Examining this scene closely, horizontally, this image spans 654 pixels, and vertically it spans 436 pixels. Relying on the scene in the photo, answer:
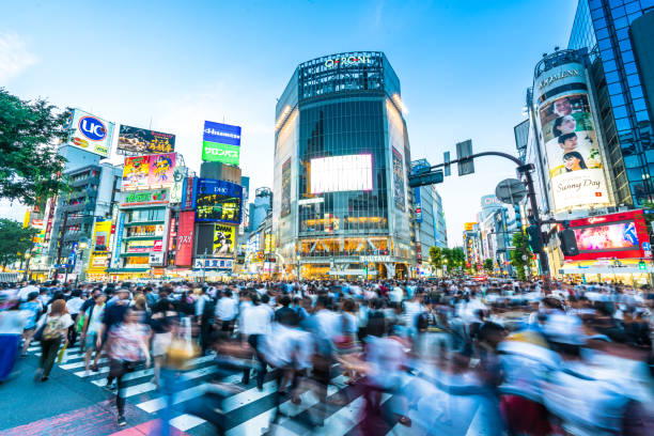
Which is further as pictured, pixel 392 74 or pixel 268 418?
pixel 392 74

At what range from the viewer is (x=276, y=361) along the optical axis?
4.97 m

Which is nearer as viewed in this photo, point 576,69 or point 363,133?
point 576,69

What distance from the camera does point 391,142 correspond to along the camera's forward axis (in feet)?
203

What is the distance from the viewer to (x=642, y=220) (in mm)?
30266

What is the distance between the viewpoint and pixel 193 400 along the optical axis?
3594 mm

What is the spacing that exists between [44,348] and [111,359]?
308 cm

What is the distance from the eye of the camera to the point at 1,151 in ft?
38.0

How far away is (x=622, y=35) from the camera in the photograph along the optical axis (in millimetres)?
37562

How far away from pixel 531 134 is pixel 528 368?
245 ft

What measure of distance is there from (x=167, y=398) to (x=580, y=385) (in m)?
4.63

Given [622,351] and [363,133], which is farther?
[363,133]

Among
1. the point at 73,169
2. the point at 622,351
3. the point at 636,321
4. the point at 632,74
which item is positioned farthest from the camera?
the point at 73,169

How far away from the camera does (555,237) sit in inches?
1797

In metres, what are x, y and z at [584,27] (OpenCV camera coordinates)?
(38.54, -28.61, 43.69)

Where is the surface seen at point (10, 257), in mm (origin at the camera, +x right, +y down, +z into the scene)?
(-58395, 7189, 53688)

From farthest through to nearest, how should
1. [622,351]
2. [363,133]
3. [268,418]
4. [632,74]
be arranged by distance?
1. [363,133]
2. [632,74]
3. [268,418]
4. [622,351]

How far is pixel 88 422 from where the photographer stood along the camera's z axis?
15.8ft

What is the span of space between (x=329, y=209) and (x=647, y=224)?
43.2 m

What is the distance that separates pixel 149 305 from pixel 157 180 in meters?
60.5

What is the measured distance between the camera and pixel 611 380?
2.92 meters

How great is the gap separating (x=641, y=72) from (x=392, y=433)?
53140mm

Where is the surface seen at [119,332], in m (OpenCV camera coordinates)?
(-3.67, 2.03, 5.14)
